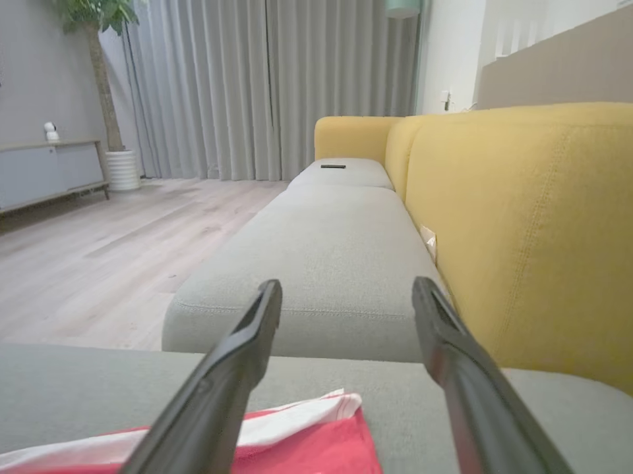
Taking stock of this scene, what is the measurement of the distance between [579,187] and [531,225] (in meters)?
0.073

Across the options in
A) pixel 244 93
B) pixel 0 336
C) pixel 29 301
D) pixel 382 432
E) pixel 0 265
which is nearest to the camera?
pixel 382 432

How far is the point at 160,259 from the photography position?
1675mm

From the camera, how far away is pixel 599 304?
1.394 ft

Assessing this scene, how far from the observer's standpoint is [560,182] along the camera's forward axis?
1.313 feet

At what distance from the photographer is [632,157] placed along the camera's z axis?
0.371 metres

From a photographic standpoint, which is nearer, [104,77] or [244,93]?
[104,77]

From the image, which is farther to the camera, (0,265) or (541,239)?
(0,265)

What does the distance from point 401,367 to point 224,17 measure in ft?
12.761

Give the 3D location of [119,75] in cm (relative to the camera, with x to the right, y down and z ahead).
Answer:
(-195.8, -161.1, 347.4)

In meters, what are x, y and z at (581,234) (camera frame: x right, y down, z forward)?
(0.351, -0.005, 0.400)

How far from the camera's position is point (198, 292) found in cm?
62.8

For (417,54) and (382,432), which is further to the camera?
(417,54)

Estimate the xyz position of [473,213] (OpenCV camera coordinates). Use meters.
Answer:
(0.292, -0.044, 0.589)

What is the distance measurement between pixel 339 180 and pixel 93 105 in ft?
9.237

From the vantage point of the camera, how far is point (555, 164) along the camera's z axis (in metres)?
0.407

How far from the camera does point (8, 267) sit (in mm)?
1602

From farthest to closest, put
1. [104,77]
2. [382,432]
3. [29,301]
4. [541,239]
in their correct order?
[104,77] > [29,301] > [541,239] > [382,432]

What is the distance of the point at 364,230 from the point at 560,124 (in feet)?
1.715

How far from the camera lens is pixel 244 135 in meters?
3.698

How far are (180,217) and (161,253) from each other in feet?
2.288

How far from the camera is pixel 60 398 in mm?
336

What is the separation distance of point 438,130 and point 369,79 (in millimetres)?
2668
